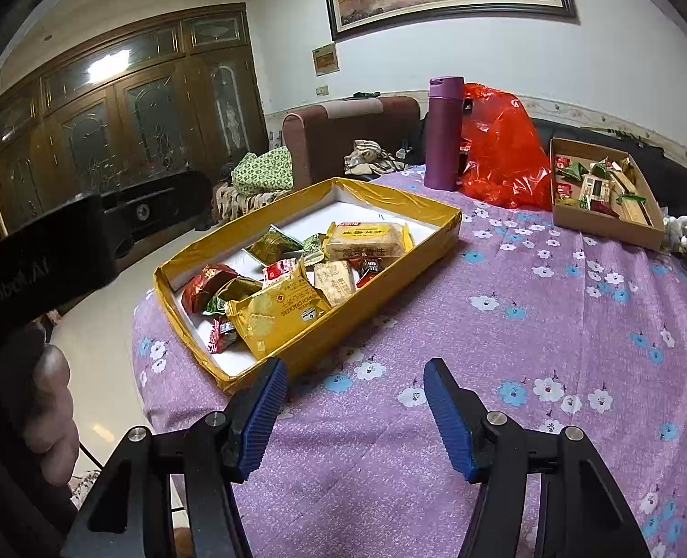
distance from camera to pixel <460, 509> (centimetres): 11.1
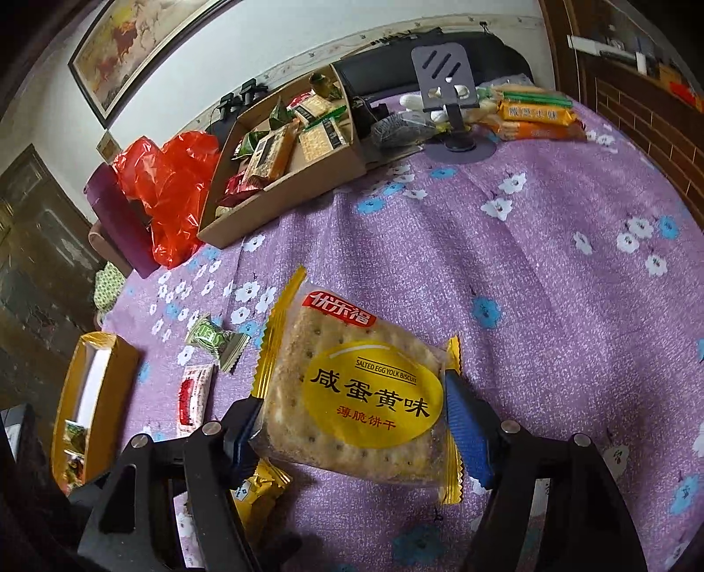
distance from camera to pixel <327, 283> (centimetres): 19.4
